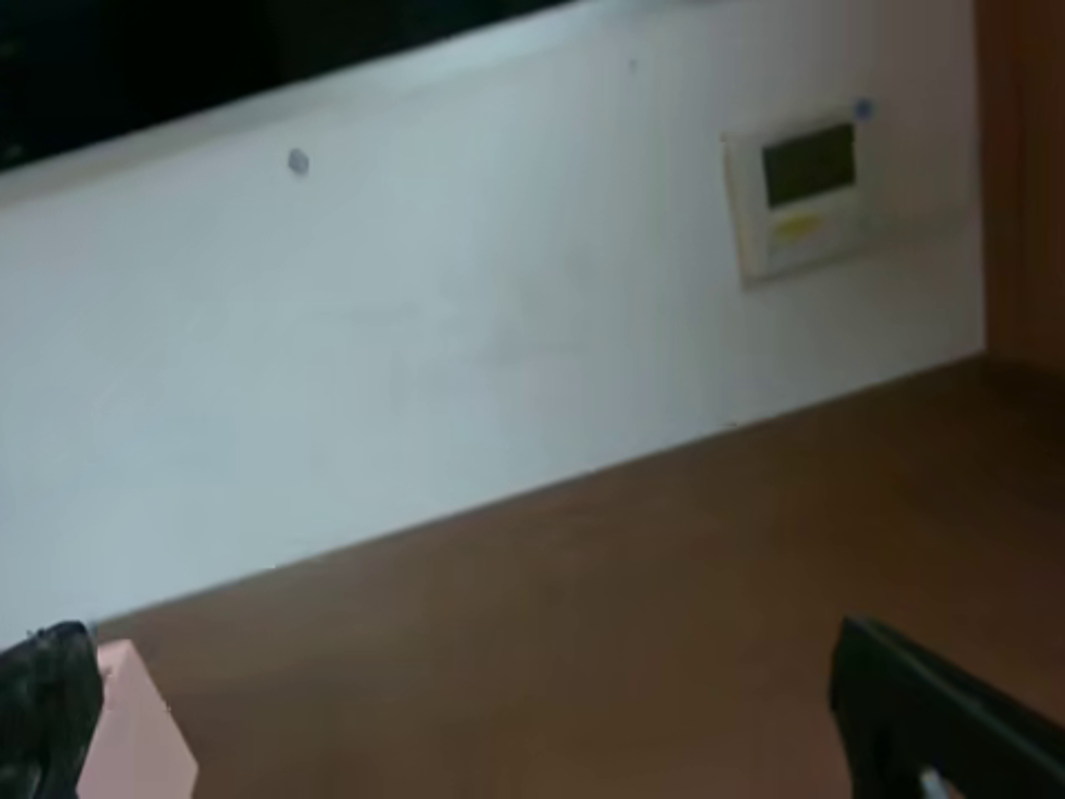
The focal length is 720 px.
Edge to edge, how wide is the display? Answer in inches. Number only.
2.0
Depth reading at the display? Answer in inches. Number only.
23.7
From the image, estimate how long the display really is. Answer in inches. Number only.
3.0
